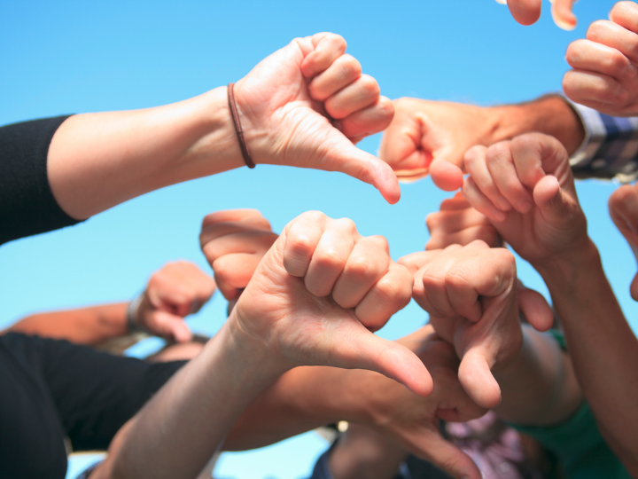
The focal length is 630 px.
### Give me the depth of the dark cord bracelet located at (x=238, y=127).
~45.0cm

### How distant is the dark cord bracelet located at (x=238, y=127) from pixel (x=437, y=130)?
~17.9cm

### Determine whether pixel (x=343, y=410) is positioned at a distance of less than 100cm from the camera.
Yep

### How much distance separates the camera from pixel (x=130, y=160)?
~44.2cm

